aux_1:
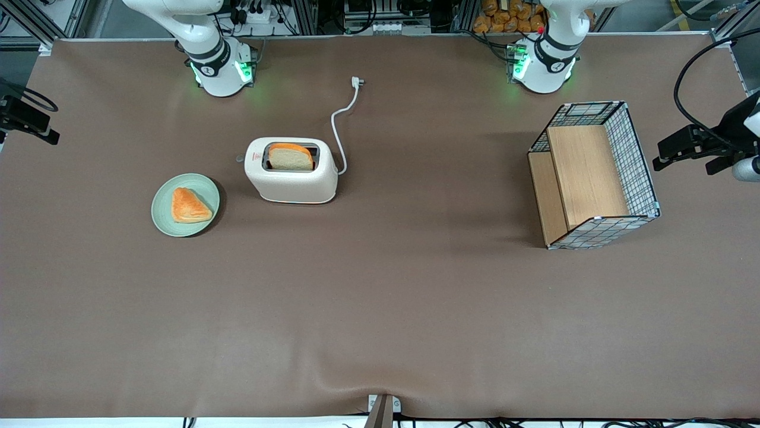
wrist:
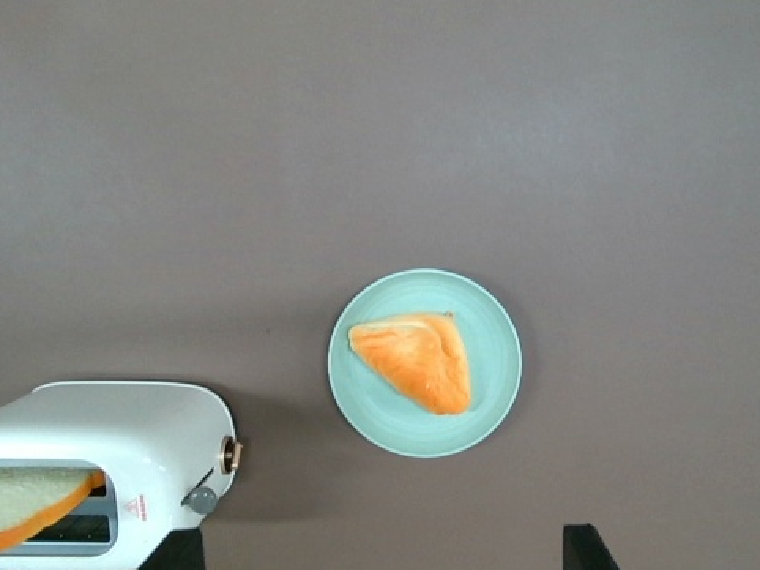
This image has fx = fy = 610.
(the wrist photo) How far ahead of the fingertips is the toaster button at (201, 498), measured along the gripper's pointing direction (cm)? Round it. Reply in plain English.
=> Roughly 35 cm.
